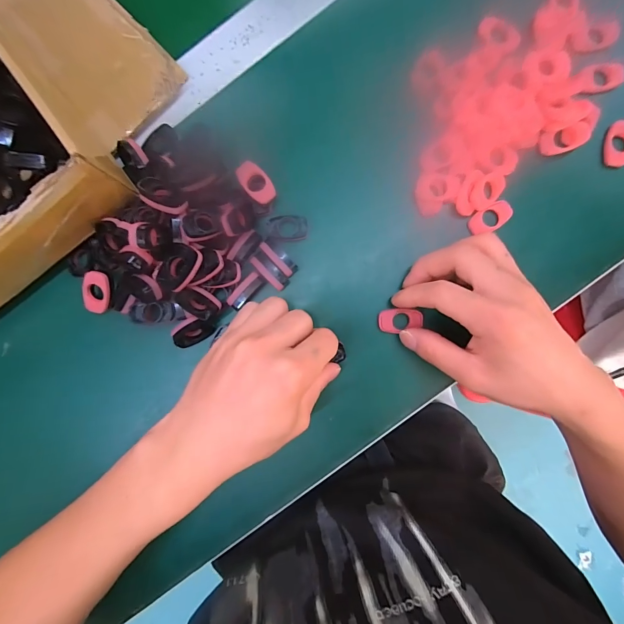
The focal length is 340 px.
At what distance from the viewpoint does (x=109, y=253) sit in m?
0.260

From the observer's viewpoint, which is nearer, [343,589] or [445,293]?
[445,293]

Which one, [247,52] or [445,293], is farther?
[247,52]

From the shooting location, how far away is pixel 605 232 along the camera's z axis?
26.7 centimetres

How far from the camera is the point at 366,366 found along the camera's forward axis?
0.274 m

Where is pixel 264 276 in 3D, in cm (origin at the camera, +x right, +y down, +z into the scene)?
(-3.6, -2.7, 26.1)

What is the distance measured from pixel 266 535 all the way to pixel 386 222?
0.314 meters

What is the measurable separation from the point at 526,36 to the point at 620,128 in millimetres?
99

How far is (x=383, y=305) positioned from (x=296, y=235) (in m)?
0.088

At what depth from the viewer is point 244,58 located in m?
0.276

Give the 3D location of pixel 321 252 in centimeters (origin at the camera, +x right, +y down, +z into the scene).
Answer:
(0.7, -4.8, 27.4)

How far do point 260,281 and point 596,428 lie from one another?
242 mm

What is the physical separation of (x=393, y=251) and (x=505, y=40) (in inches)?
7.06

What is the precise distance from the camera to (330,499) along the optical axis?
0.337 meters

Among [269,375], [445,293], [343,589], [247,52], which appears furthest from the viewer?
[247,52]

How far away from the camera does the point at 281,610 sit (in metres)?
0.257

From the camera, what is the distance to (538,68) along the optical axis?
253 millimetres

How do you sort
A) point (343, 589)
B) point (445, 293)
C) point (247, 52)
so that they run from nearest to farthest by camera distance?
1. point (445, 293)
2. point (343, 589)
3. point (247, 52)

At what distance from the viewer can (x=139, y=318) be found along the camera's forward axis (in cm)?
26.2

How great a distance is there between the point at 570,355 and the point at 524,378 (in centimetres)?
3.6

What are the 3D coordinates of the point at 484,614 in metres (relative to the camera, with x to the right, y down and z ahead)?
(0.106, 0.185, 0.211)

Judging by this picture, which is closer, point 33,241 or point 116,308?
point 33,241

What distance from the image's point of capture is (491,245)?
0.231m
